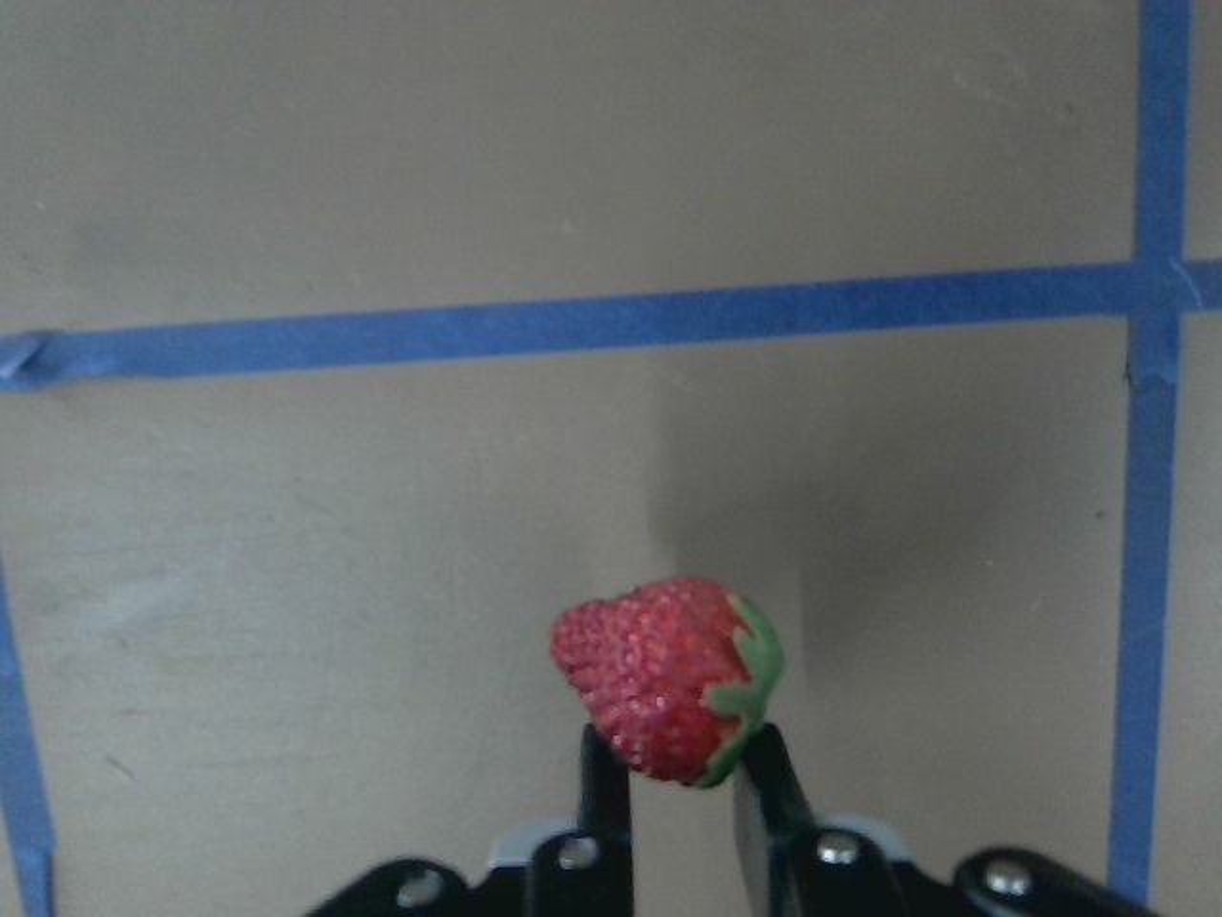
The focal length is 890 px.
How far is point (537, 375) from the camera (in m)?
0.174
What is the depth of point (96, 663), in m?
0.181
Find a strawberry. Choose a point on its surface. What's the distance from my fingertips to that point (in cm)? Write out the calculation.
Where the fingertips would meet: at (680, 780), depth ≈ 16.0 cm
Strawberry: at (673, 663), depth ≈ 13.7 cm
Ahead = object depth - fingertip depth = 13.7 - 16.0 = -2.3 cm
Right of the fingertips ≈ -0.3 cm
Down from the fingertips ≈ -2.6 cm
Distance = √(ahead² + right² + down²) = √((-2.3)² + (-0.3)² + (-2.6)²) = 3.5 cm
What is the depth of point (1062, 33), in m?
0.166
